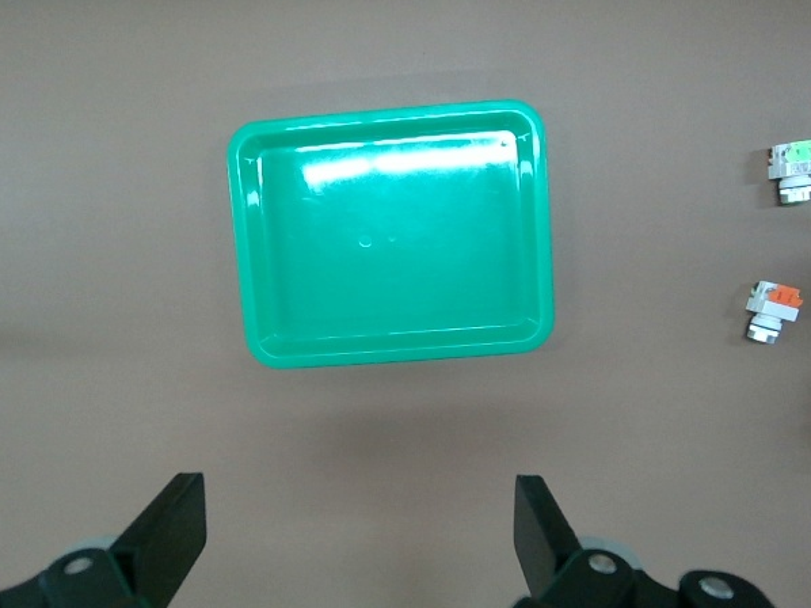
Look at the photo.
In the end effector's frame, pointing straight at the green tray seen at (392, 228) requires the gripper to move up.
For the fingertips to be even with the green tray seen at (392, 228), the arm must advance 0.43 metres.
